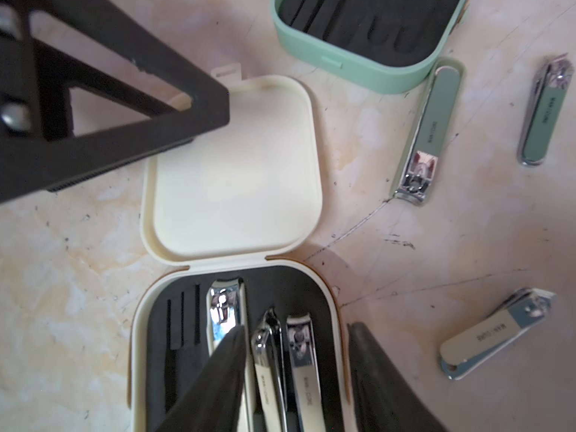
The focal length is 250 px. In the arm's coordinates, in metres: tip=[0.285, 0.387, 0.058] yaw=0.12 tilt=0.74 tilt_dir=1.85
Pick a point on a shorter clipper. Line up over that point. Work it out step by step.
Shorter clipper: pixel (544, 115)
Going straight down, the gripper lands at: (299, 333)
Gap right in the image ≈ 0.134 m
Gap up in the image ≈ 0.106 m
Image right, in the arm's axes = (cos(yaw), sin(yaw)) = (cos(0.12), sin(0.12)) = (0.993, 0.120)
Image up, in the arm's axes = (-sin(yaw), cos(yaw)) = (-0.120, 0.993)
Move = gap right × image right + gap up × image up = 0.134 × (0.993, 0.120) + 0.106 × (-0.120, 0.993) = (0.120, 0.121) m
Goal = tip + move = (0.285, 0.387) + (0.120, 0.121) = (0.405, 0.508) m
Length of the move = √(0.120² + 0.121²) = 0.170 m
Lined up before the move (within 0.02 m)? 0.170 ≥ 0.02, so no
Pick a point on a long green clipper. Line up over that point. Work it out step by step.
Long green clipper: pixel (426, 138)
Going straight down, the gripper lands at: (299, 333)
Gap right in the image ≈ 0.069 m
Gap up in the image ≈ 0.093 m
Image right, in the arm's axes = (cos(yaw), sin(yaw)) = (cos(0.12), sin(0.12)) = (0.993, 0.120)
Image up, in the arm's axes = (-sin(yaw), cos(yaw)) = (-0.120, 0.993)
Move = gap right × image right + gap up × image up = 0.069 × (0.993, 0.120) + 0.093 × (-0.120, 0.993) = (0.057, 0.101) m
Goal = tip + move = (0.285, 0.387) + (0.057, 0.101) = (0.342, 0.488) m
Length of the move = √(0.057² + 0.101²) = 0.116 m
Lined up before the move (within 0.02 m)? 0.116 ≥ 0.02, so no
